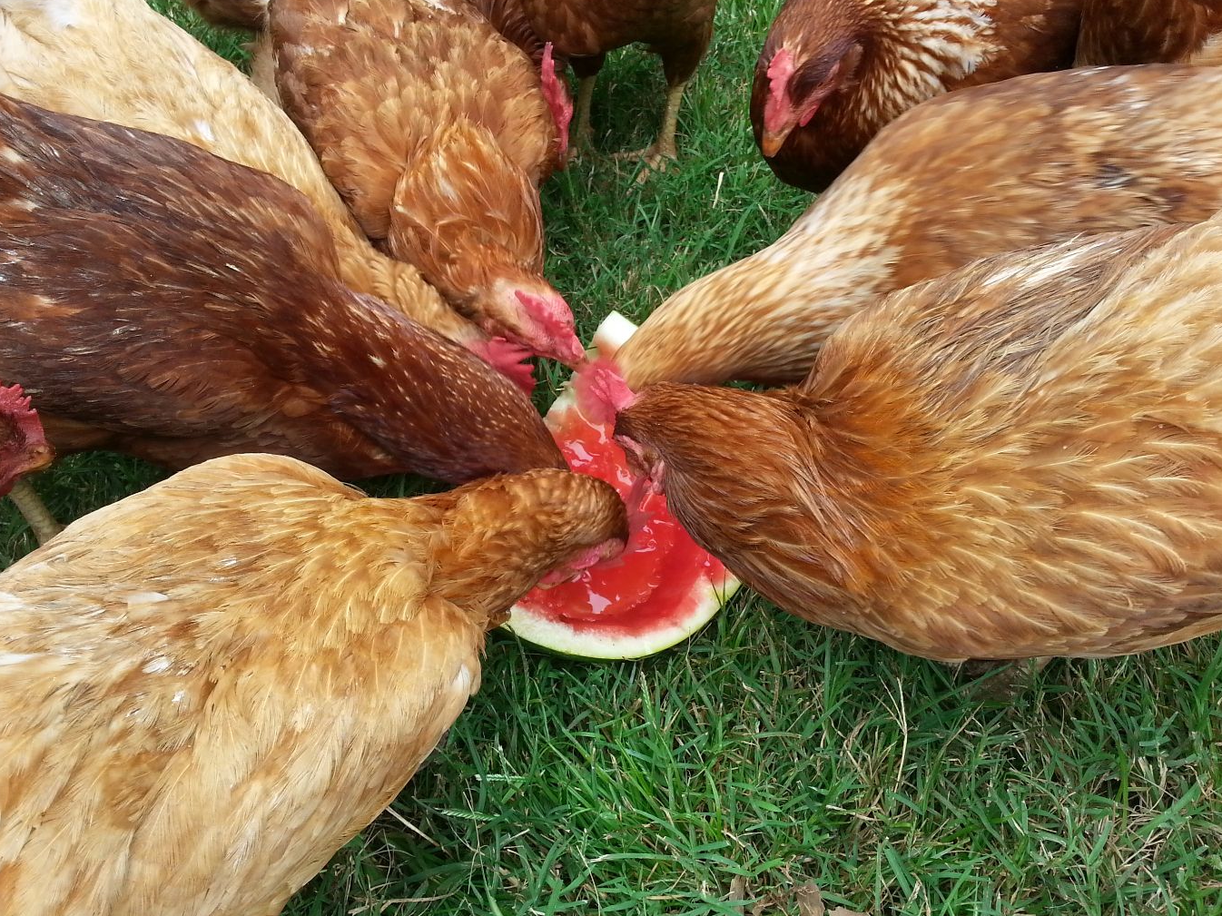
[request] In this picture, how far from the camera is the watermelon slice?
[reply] 794 mm.
